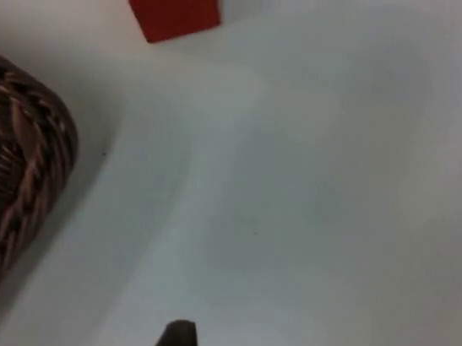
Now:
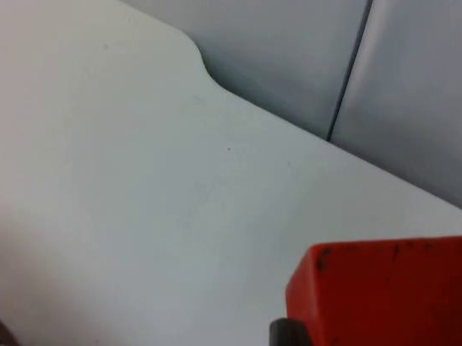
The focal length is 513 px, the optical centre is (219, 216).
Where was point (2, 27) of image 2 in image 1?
out of view
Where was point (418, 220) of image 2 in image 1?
out of view
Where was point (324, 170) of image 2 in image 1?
out of view
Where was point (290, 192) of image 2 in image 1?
out of view
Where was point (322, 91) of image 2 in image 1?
out of view
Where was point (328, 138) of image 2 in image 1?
out of view
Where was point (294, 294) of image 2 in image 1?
on the gripper
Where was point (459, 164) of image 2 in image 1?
out of view
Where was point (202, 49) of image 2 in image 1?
out of view
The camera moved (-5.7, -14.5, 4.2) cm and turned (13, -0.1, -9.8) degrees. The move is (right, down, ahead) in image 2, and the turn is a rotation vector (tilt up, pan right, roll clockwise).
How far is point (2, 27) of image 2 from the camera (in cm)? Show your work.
In image 1: out of view, so can't triangulate
Estimated depth ~ 42.0 cm
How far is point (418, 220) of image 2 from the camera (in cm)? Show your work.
In image 1: out of view, so can't triangulate
Estimated depth ~ 34.9 cm
